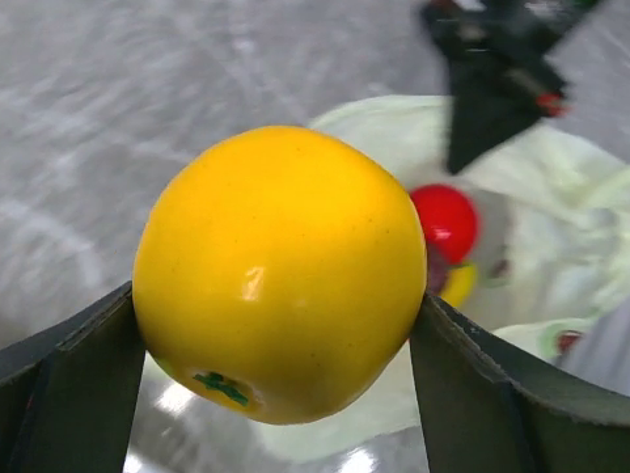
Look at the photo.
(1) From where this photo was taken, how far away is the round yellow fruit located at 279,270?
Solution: Approx. 112 millimeters.
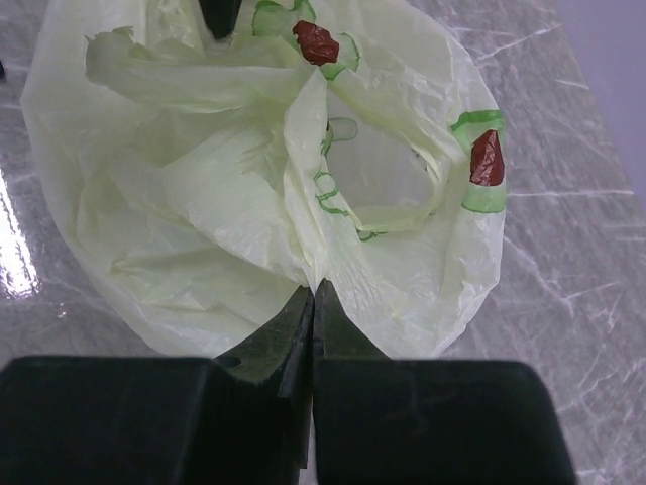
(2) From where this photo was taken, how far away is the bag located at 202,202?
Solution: Approx. 147 millimeters.
